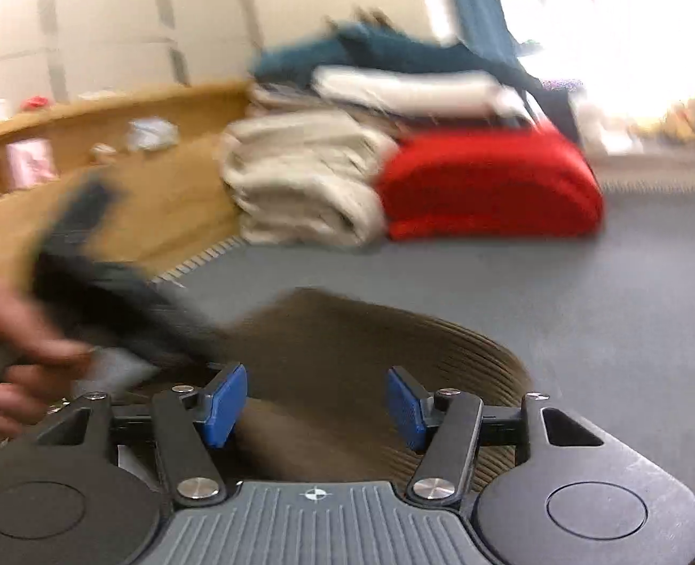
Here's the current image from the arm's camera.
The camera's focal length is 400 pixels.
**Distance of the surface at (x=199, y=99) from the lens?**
125.3 cm

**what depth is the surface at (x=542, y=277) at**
73.5 cm

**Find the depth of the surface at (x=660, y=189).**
106.7 cm

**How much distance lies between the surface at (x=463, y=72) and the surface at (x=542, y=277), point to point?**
64.5 cm

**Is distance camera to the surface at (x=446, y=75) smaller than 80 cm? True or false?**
false

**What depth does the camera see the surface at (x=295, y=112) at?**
116.4 cm

